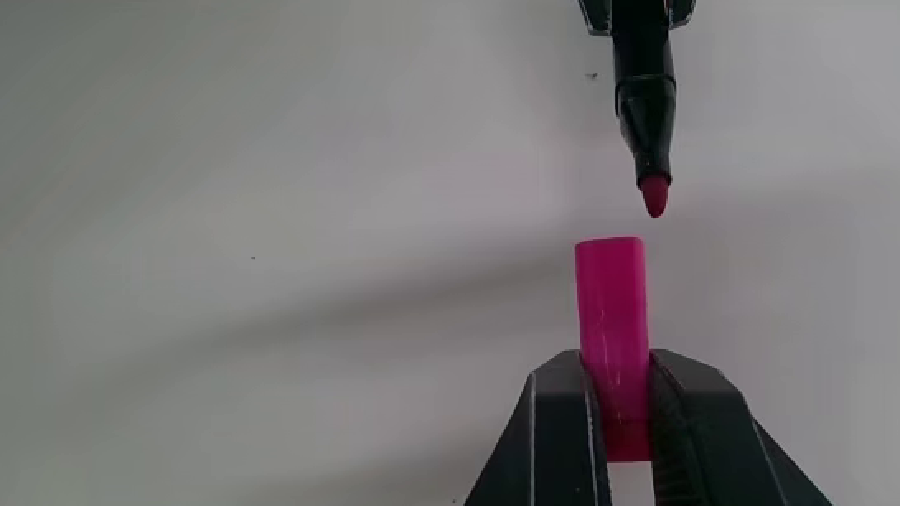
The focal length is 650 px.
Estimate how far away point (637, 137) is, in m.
0.130
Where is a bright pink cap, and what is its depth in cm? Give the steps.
Pixel: (610, 266)
Edges: (608, 240), (621, 460)
Size in the image = √((621 - 608)² + (460 - 240)²) = 220 px
Real size ≈ 3.3 cm
Distance = focal length · real size / size in the image = 650 · 3.3 / 220 = 9.8 cm
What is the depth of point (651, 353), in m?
0.097
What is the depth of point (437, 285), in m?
0.166
